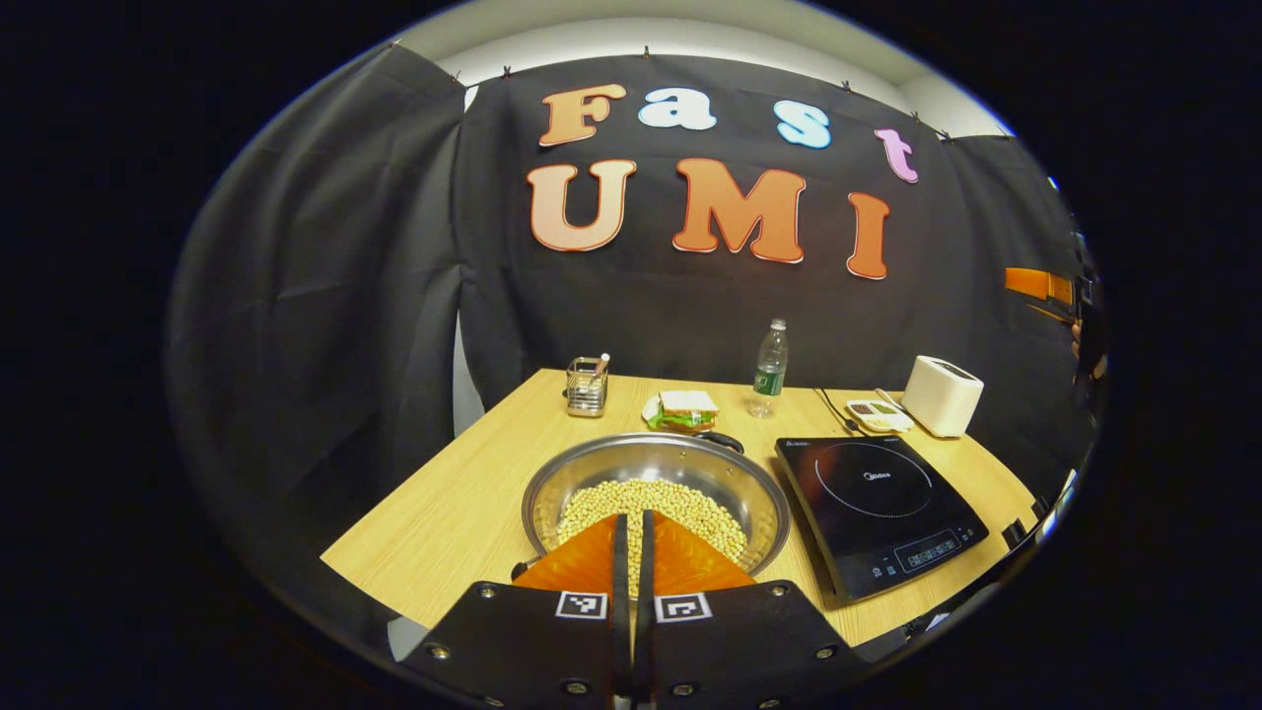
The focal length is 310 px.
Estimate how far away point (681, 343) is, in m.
0.894
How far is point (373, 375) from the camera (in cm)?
60.3
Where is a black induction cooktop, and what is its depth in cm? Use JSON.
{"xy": [870, 533], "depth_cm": 22.3}
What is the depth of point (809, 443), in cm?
42.2
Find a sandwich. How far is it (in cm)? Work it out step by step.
Pixel: (685, 410)
Endpoints: (658, 411), (718, 411)
Size in the image = 718 − 658 = 60 px
True size ≈ 11.7 cm
Distance = focal length × true size / size in the image = 310 × 11.7 / 60 = 60.5 cm
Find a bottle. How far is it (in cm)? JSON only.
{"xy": [773, 353], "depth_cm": 60.0}
